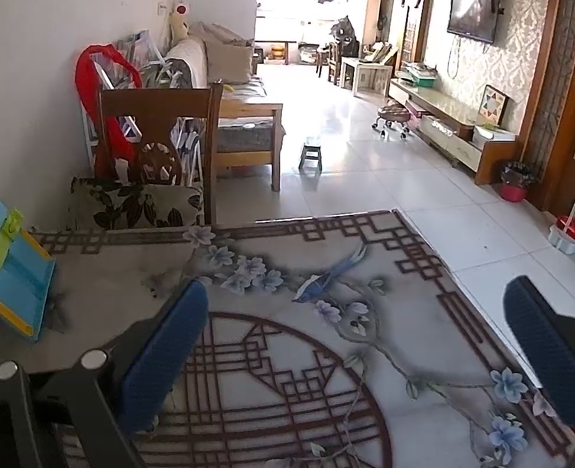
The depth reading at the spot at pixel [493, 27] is 2.41 m.
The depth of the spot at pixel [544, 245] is 1.92 m.
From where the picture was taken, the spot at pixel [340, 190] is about 2.48 m away.
